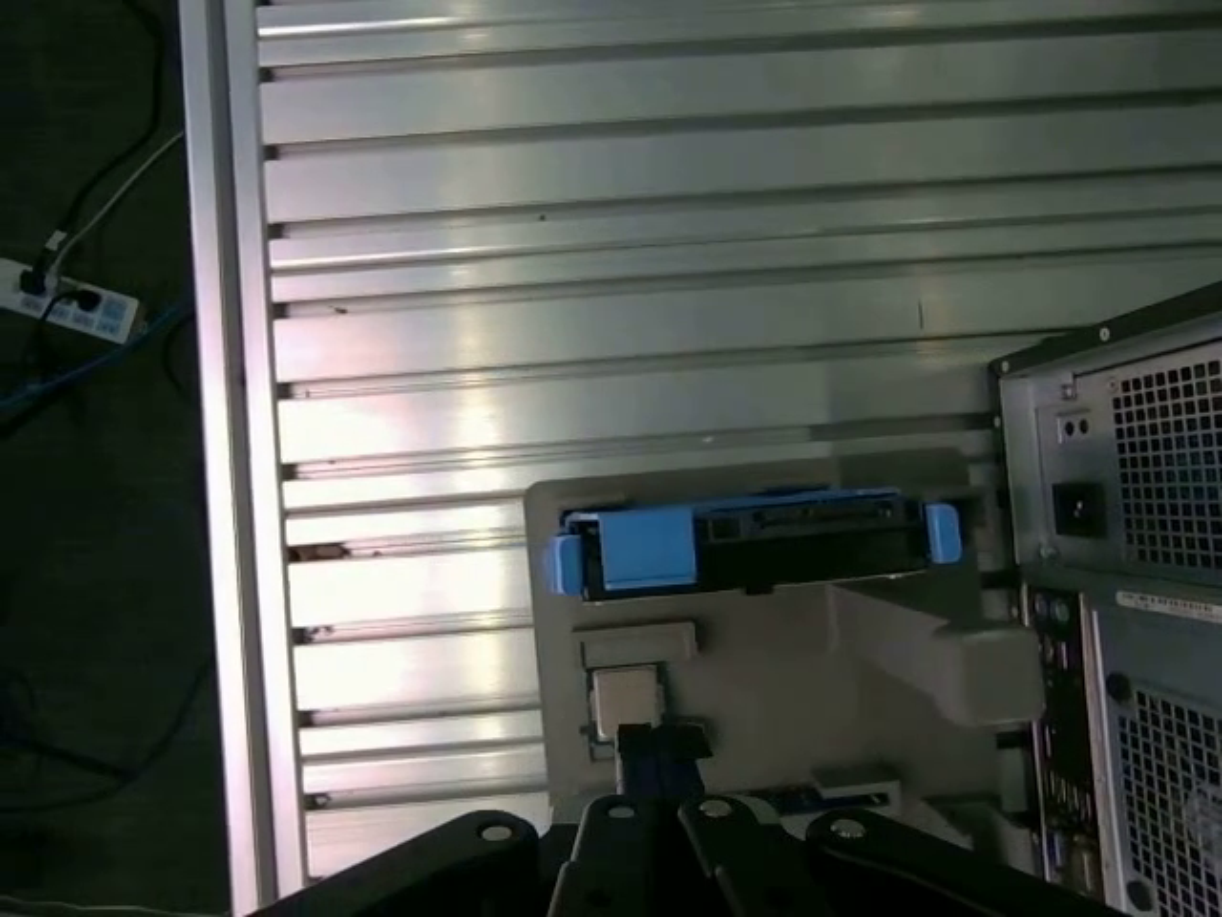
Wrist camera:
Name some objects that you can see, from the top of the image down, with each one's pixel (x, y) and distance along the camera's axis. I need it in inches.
1. white power strip: [115, 318]; 46.3 in
2. metal computer case: [1112, 428]; 12.3 in
3. blue and black cartridge: [760, 543]; 8.5 in

